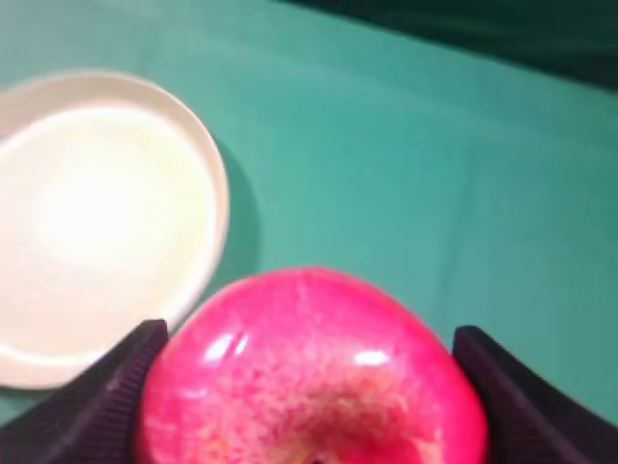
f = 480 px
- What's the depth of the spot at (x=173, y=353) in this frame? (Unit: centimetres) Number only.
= 8.7
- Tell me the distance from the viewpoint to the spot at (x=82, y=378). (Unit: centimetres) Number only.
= 8.9
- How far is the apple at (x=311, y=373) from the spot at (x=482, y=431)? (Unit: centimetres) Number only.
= 3.3
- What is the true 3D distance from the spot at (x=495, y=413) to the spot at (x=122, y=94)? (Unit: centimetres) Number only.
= 20.5
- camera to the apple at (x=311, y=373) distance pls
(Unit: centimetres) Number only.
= 8.2
